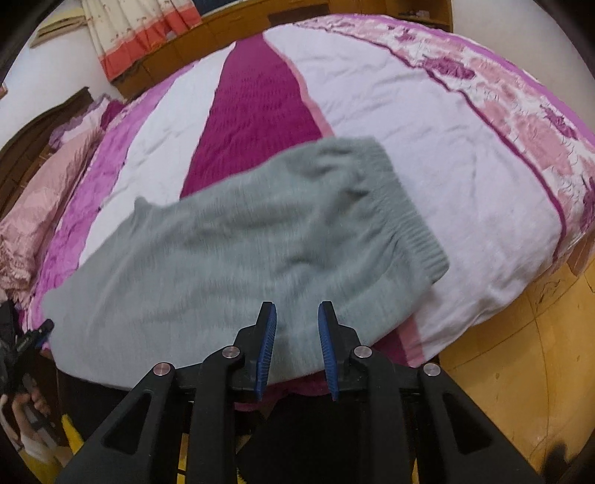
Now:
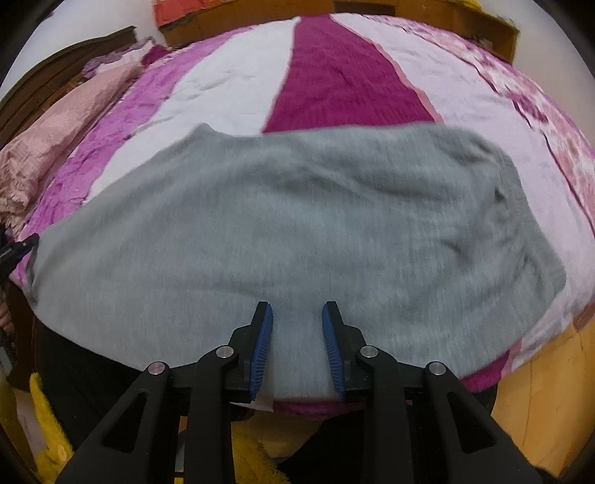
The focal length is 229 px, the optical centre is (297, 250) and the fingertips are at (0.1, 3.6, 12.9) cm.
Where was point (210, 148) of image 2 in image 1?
[147, 219]
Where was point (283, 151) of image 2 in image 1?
[186, 214]
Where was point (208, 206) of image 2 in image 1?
[149, 265]
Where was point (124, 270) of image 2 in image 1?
[110, 319]
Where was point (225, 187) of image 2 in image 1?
[156, 250]
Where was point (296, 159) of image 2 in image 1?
[191, 219]
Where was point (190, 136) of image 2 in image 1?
[134, 212]
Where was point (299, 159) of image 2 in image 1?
[193, 219]
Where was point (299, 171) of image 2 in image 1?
[193, 229]
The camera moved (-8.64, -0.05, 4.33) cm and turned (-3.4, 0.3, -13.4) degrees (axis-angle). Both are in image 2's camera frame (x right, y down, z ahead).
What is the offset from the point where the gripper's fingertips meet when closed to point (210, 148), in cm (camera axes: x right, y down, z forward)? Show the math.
Match in image 1: (147, 219)
Lens distortion: too large to triangulate
Depth by eye ≈ 17.2 cm
Right of the camera ≈ -7.5 cm
Down from the camera ≈ -8.7 cm
From the fingertips = (right, down, depth) - fingertips = (-7.5, -8.7, 17.2) - (0.1, 3.6, 12.9) = (-7.6, -12.3, 4.3) cm
Between the fingers? no
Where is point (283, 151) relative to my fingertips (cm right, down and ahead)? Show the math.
Match in image 1: (186, 214)
Lens distortion: too large to triangulate
Depth by eye ≈ 15.0 cm
Right of the camera ≈ -0.9 cm
Down from the camera ≈ -6.9 cm
From the fingertips = (right, down, depth) - fingertips = (-0.9, -6.9, 15.0) - (0.1, 3.6, 12.9) = (-1.0, -10.5, 2.1) cm
Between the fingers? no
